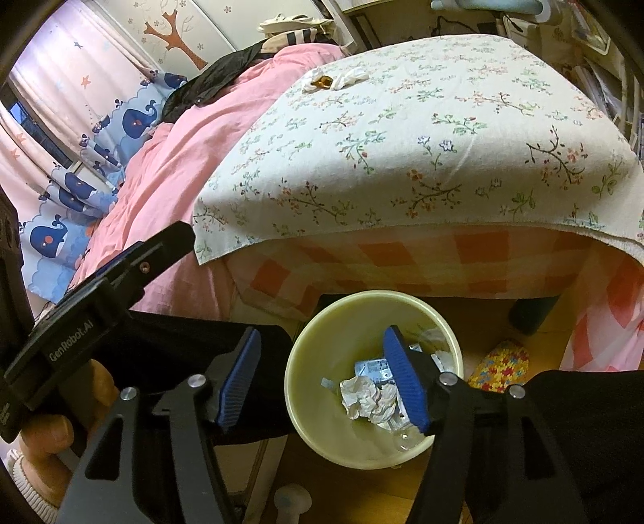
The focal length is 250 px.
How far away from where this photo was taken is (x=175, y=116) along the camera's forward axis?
99.3 cm

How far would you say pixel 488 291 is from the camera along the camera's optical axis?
0.946 feet

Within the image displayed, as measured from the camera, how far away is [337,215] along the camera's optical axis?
23.3 centimetres

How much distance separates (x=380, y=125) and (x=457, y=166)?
0.08 metres

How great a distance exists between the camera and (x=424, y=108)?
0.17 metres

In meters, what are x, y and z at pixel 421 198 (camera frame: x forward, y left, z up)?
(0.179, -0.079, 0.058)

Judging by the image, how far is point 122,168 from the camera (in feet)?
3.33

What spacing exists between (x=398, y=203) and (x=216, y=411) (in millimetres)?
192

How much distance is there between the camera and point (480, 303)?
0.44 meters

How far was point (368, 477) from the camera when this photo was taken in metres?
0.37

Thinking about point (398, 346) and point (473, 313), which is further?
point (473, 313)

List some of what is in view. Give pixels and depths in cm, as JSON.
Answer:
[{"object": "orange-brown scrap", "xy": [322, 82], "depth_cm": 32.9}, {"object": "pale yellow bin", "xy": [317, 407], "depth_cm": 32.7}]

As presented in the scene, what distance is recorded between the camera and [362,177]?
183mm

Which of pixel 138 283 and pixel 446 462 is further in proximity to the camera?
pixel 138 283

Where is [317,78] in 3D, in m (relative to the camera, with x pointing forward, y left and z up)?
(0.334, 0.008, 0.333)

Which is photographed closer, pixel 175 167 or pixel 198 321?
pixel 198 321

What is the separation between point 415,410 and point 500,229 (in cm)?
19.2

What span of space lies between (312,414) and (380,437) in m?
0.17
